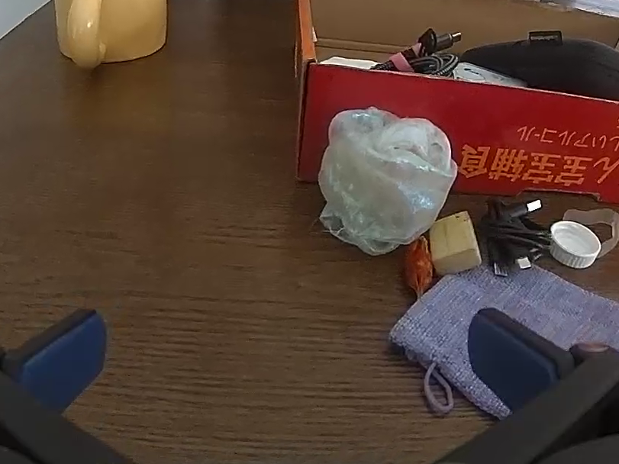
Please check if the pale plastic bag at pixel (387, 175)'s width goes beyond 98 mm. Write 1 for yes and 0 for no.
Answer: 0
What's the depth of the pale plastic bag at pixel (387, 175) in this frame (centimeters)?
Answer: I'd say 24.3 cm.
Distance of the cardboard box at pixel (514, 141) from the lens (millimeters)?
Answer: About 295 mm from the camera.
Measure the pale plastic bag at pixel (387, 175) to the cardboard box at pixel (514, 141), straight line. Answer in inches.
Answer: About 3.9 in, straight-line.
